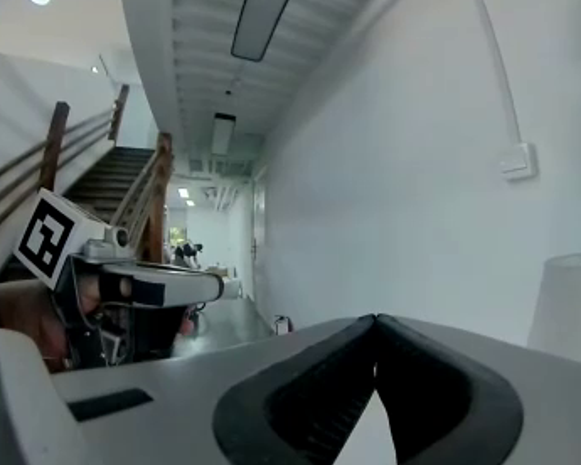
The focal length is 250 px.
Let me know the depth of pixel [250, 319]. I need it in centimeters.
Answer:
371.5 cm
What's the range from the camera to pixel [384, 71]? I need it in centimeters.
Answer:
97.0 cm
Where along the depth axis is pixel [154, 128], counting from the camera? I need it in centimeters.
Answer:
455.2 cm
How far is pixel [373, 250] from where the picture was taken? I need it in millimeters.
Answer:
1103 mm
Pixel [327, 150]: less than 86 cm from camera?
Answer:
no
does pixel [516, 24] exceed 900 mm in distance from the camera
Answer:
no
